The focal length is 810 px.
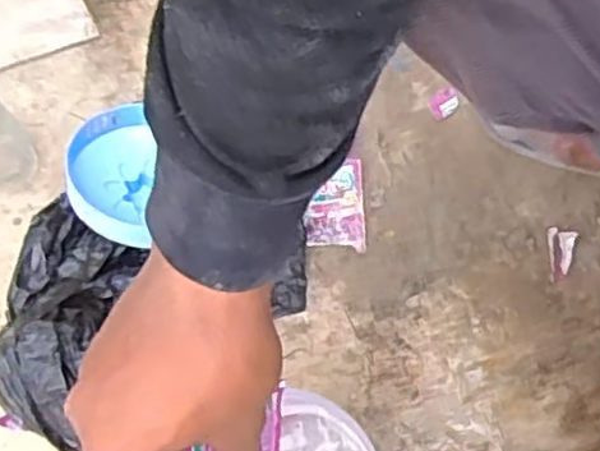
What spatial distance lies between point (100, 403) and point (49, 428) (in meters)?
0.269

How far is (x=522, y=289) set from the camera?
624 millimetres

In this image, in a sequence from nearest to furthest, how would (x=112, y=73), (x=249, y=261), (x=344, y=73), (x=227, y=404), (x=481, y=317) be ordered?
(x=344, y=73) → (x=249, y=261) → (x=227, y=404) → (x=481, y=317) → (x=112, y=73)

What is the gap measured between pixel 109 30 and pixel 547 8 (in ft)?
1.580

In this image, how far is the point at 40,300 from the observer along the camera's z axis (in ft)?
2.024

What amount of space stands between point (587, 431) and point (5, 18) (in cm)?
56.2

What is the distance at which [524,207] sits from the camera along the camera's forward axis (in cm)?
64.3

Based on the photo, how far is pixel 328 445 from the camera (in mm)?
512

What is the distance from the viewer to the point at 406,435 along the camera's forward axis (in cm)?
60.0

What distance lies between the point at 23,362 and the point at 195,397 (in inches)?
11.69

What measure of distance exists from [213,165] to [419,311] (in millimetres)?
374

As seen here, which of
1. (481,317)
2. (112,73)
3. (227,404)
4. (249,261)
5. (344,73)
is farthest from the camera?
(112,73)

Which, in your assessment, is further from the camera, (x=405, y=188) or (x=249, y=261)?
(x=405, y=188)

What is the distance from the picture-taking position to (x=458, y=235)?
0.640 m

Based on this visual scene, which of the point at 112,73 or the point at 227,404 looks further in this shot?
the point at 112,73

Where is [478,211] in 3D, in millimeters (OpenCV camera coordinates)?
(143, -11, 644)

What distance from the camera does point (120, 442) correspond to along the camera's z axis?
33.5 centimetres

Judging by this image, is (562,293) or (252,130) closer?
(252,130)

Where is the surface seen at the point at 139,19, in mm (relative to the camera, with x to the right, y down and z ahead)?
(-133, -172, 720)

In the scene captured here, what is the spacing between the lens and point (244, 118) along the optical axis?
280mm

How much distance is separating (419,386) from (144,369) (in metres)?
0.323

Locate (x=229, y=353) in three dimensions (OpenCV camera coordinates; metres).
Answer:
(-0.028, 0.052, 0.330)

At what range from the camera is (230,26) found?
0.269 meters
